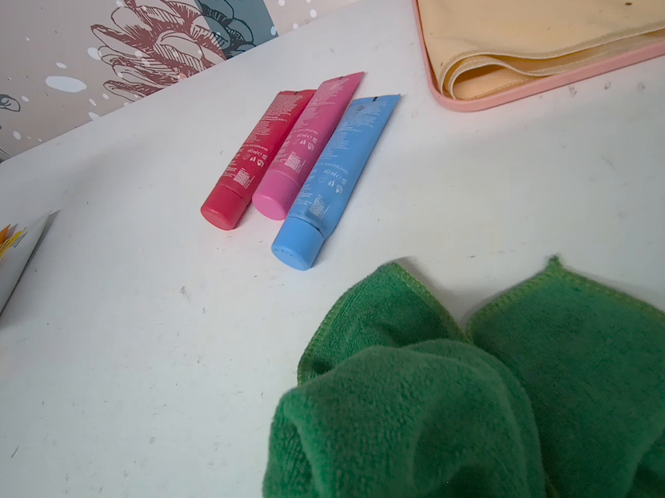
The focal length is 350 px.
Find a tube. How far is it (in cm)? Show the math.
Position in the image: (323, 198)
Endpoints: (314, 165), (354, 185)
Span in pixels = sqrt((354 - 314)**2 + (185 - 165)**2) = 45 px
Physical span ~ 3.0 cm
Distance = focal length * physical span / span in pixels = 350 * 3.0 / 45 = 23.3 cm
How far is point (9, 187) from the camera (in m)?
0.521
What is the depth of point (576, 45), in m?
0.215
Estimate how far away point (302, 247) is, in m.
0.212
